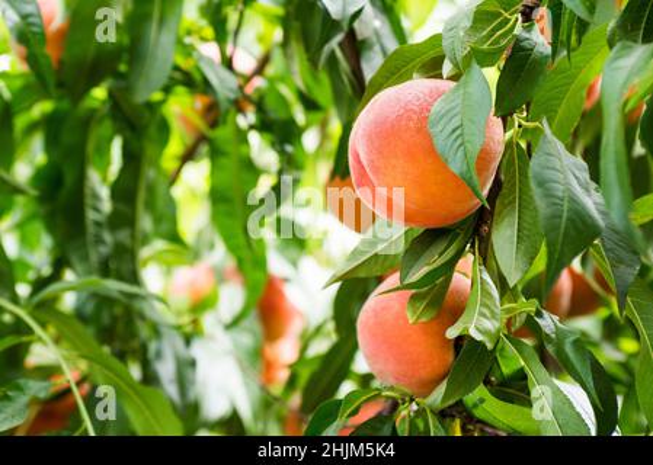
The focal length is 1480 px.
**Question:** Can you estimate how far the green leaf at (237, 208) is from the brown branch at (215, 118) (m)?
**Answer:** ~0.112 meters

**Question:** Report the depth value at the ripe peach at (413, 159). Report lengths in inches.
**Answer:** ~26.1 inches

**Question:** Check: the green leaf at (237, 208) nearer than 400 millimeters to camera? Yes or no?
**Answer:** no

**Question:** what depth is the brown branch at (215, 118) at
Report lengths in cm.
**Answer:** ~102.4 centimeters

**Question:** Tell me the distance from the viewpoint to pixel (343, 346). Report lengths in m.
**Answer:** ~0.875 meters

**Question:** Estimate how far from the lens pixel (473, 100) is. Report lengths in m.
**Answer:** ~0.615 meters

